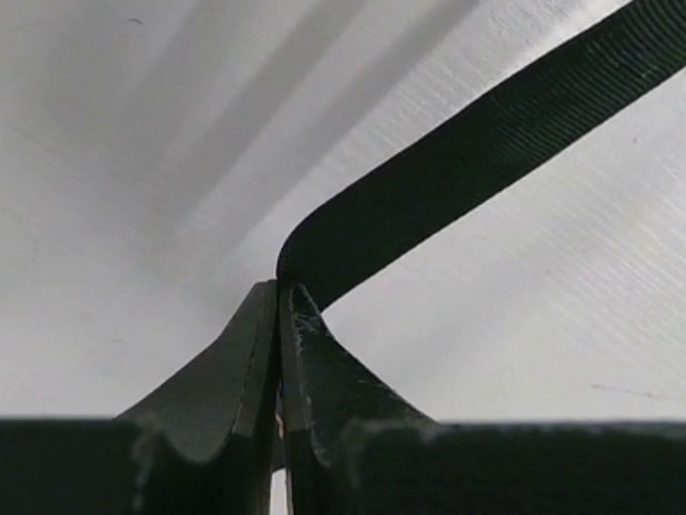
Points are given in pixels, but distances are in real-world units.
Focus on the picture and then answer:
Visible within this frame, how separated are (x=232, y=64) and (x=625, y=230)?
0.358ft

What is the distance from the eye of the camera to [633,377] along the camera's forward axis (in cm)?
21.7

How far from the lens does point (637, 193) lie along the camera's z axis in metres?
0.179

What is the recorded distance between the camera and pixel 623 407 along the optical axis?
0.737 feet

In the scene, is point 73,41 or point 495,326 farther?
point 495,326

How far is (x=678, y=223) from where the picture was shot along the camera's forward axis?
0.184 m

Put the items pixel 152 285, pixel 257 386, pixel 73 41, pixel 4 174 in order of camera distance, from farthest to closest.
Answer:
1. pixel 152 285
2. pixel 4 174
3. pixel 73 41
4. pixel 257 386

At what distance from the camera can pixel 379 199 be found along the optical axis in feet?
0.584

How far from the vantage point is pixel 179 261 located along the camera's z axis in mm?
192

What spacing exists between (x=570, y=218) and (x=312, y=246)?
0.067 m

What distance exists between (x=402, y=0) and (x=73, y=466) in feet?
0.451

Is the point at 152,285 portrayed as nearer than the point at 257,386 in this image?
No

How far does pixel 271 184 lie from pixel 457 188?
47 millimetres

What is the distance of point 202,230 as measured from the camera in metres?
0.185

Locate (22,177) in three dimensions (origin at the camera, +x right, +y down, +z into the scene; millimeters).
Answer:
(-85, -21, 177)

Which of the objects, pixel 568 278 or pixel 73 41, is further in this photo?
pixel 568 278

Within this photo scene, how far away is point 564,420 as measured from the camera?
0.746ft

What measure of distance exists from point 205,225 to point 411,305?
0.062m

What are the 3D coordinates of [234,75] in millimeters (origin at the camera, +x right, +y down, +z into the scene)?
(-26, -43, 160)

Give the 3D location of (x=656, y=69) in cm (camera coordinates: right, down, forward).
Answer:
(7.0, -4.2, 15.8)

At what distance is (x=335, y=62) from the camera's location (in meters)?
0.158

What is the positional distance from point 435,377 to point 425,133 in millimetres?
83

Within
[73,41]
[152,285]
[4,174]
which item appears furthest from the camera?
[152,285]
